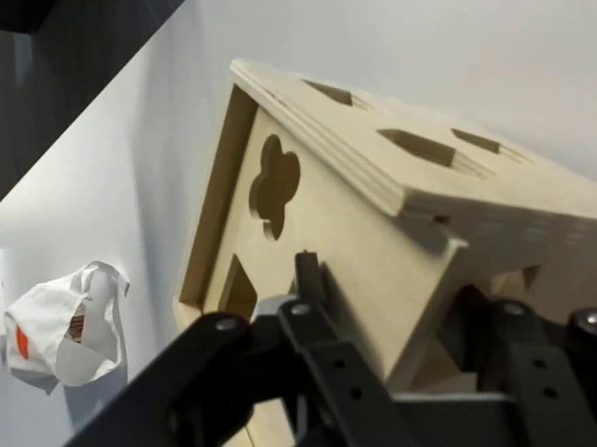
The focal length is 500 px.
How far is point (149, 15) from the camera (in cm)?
245.6
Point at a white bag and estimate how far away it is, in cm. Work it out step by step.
Location: (63, 335)
Opposite edges: (62, 382), (67, 276)
Size in the image = sqrt((67 - 62)^2 + (382 - 276)^2) = 106 px
Actual size: about 14.5 cm
Distance from the camera = focal length * actual size / size in the image = 500 * 14.5 / 106 = 68.4 cm
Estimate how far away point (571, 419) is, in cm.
8.0
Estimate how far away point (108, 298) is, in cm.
66.6
